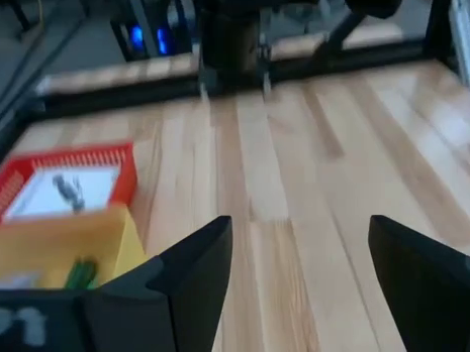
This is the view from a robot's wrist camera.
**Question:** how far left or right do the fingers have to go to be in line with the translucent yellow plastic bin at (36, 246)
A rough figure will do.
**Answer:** left: 24 centimetres

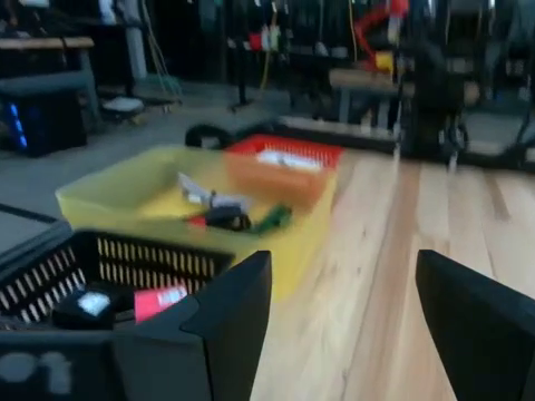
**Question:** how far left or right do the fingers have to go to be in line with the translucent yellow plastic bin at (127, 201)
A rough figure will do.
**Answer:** left: 24 centimetres

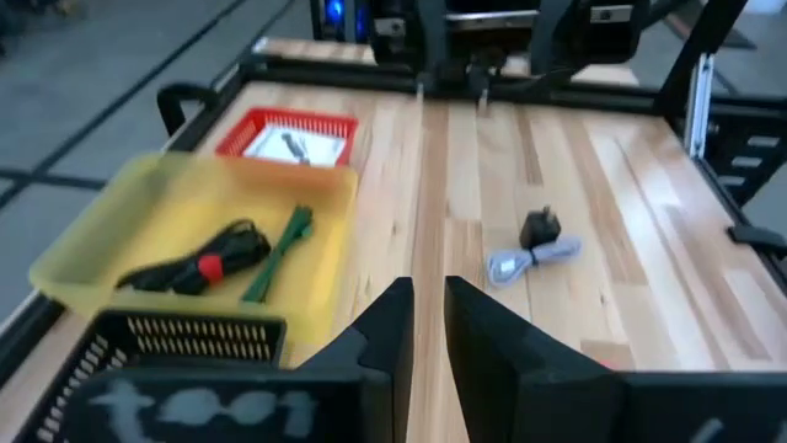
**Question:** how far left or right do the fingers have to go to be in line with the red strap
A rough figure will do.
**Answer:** left: 19 centimetres

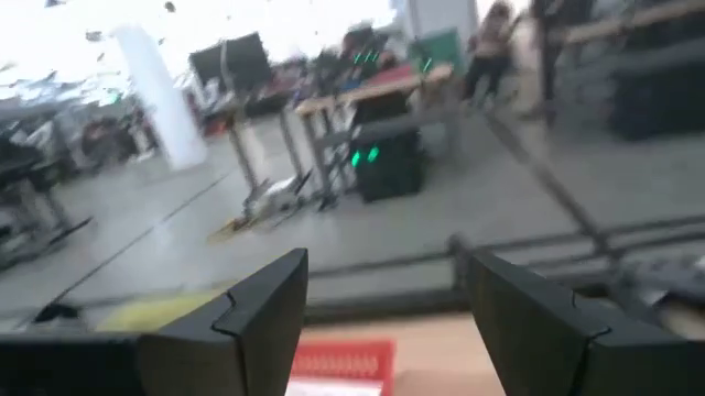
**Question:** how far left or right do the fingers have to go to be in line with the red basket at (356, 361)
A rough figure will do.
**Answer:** left: 1 centimetre

